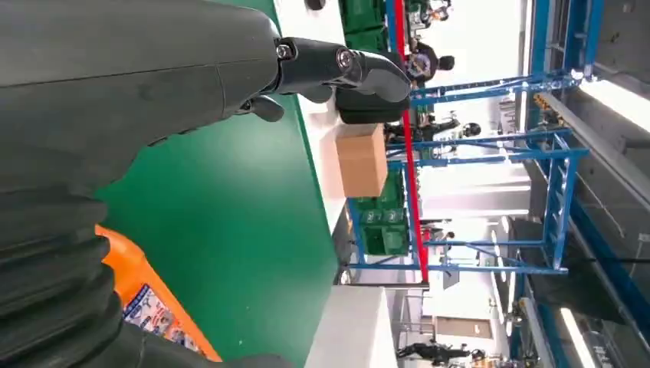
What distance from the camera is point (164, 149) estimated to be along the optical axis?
38.9cm

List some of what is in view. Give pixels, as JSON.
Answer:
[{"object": "blue steel racking", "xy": [490, 152]}]
